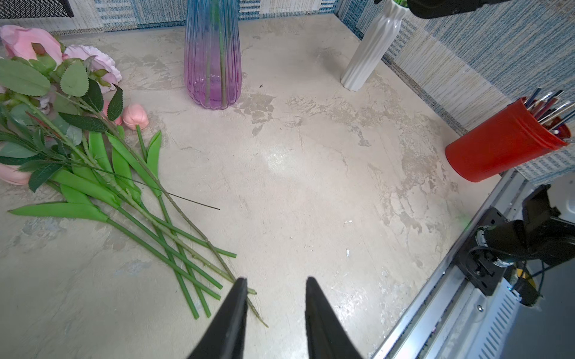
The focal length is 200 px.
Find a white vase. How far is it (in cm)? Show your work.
Location: (382, 33)
Edge pixels: (362, 40), (384, 52)
Size in the image = √((384 - 362)² + (52 - 40)²) = 25 px
Real size ≈ 5.6 cm
Depth = focal length × real size / size in the image = 200 × 5.6 / 25 = 44.8 cm
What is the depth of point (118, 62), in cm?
39.2
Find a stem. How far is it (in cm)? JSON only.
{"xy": [116, 225], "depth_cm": 26.0}
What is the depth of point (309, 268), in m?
0.30
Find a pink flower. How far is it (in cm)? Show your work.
Location: (134, 115)
Edge pixels: (131, 103), (137, 124)
Size in the image = √((137 - 131)² + (124 - 103)²) = 22 px
Real size ≈ 3.4 cm
Depth = focal length × real size / size in the image = 200 × 3.4 / 22 = 30.9 cm
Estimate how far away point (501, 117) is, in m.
0.41
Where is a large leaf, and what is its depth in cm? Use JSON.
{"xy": [75, 77], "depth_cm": 27.4}
